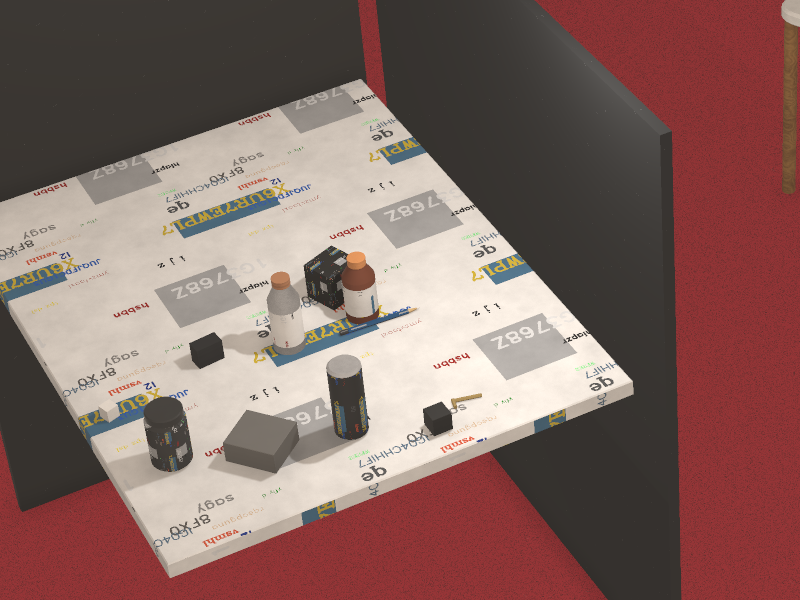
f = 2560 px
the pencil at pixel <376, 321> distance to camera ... 13.5 feet
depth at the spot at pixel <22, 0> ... 14.0 feet
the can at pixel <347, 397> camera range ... 12.6 feet
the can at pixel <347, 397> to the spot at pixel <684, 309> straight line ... 4.9 feet
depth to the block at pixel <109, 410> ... 13.0 feet
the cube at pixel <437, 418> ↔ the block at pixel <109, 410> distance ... 1.7 feet
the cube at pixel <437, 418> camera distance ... 12.7 feet
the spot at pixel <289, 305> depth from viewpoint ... 13.2 feet
